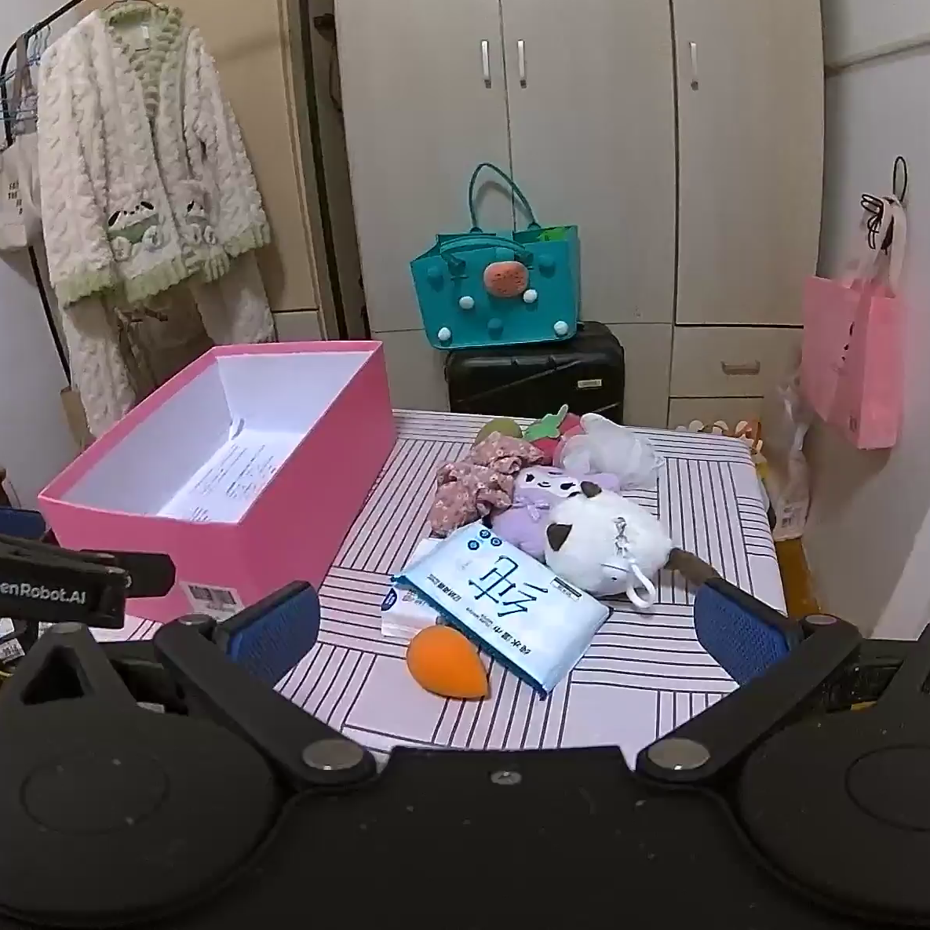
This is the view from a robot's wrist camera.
In an unaltered print of this photo, which half, left or right, should you tell a friend to check for the pink box near [245, 471]?
A. left B. right
=> A
Sweeping upward from the bottom border of the picture, would the orange ball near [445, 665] be reached after the purple plush?
A. no B. yes
=> A
Which border of the image, right or left, is farther from the pink box near [245, 471]?
A. right B. left
=> A
